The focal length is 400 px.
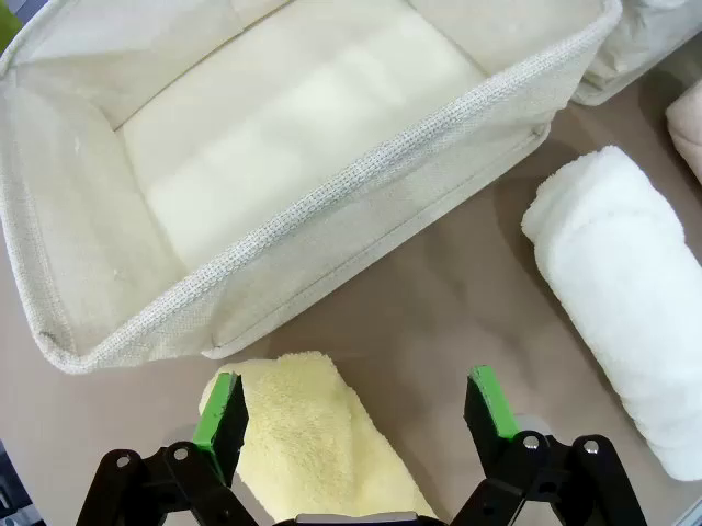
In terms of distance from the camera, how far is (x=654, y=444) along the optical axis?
0.579 feet

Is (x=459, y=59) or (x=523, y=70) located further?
(x=459, y=59)

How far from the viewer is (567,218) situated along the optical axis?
171 mm

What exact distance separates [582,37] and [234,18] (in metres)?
0.238

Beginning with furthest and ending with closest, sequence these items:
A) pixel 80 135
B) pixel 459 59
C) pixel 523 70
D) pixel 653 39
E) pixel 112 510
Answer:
pixel 459 59, pixel 80 135, pixel 653 39, pixel 523 70, pixel 112 510

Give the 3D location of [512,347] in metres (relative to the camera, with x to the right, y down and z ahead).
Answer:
(0.102, 0.048, 0.230)

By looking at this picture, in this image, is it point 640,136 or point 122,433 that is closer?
point 640,136

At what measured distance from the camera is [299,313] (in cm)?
24.9

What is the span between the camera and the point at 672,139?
216 mm

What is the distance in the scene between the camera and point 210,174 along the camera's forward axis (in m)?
0.262

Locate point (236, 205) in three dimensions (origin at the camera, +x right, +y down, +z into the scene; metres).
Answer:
(-0.076, -0.043, 0.257)

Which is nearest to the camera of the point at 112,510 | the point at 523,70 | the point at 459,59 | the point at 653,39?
the point at 112,510

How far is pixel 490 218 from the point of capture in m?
0.240

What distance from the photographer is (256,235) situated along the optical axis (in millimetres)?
114

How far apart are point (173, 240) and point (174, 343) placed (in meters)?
0.126

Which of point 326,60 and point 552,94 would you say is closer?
point 552,94

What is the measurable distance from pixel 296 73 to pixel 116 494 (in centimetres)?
27.4

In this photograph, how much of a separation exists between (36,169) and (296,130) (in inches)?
6.63

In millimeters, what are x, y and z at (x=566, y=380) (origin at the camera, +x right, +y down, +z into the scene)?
(139, 71, 222)

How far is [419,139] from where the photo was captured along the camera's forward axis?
0.367 ft

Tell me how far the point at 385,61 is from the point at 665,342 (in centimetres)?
25.0

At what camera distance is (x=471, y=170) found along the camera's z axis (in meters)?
0.204

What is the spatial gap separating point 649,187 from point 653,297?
0.057 m
